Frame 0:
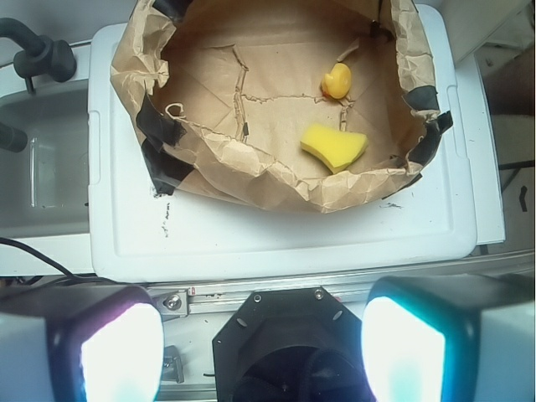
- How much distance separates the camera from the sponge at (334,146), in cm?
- 28.4 centimetres
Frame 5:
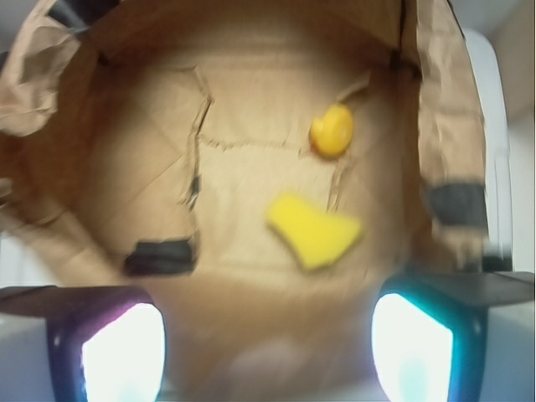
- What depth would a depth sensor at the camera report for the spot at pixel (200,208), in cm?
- 21.9 centimetres
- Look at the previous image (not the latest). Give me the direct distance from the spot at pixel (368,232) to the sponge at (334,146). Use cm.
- 10.4 centimetres
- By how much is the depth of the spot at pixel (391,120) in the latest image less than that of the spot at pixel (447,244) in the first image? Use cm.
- 9.6 centimetres
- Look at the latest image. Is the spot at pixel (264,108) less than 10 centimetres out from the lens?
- no
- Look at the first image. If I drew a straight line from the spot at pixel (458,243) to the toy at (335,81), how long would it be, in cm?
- 22.8 centimetres
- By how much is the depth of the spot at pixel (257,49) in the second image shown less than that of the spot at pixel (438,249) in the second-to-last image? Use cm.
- 7.5 centimetres
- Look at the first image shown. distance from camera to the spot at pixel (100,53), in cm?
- 32.5 centimetres
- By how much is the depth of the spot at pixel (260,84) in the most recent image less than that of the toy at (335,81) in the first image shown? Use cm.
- 5.6 centimetres
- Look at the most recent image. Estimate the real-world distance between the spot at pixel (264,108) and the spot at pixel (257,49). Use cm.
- 5.1 centimetres
